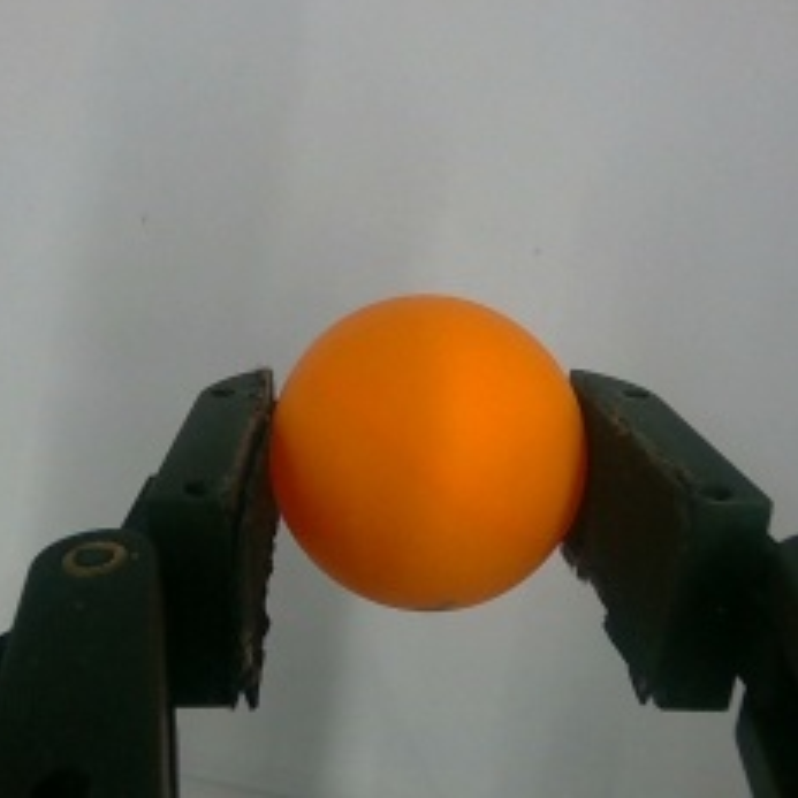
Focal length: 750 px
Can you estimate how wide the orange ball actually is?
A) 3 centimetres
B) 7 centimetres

A

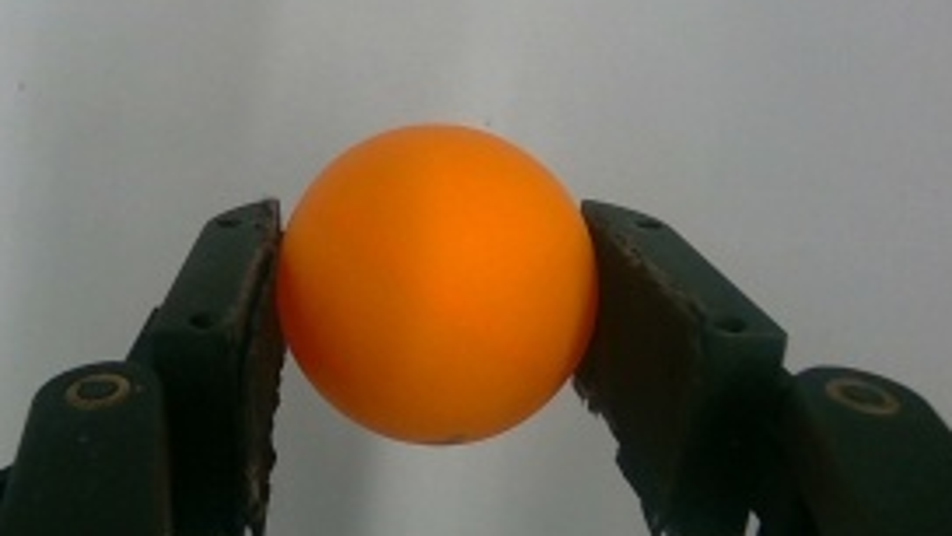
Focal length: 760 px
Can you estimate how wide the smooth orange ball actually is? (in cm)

3 centimetres

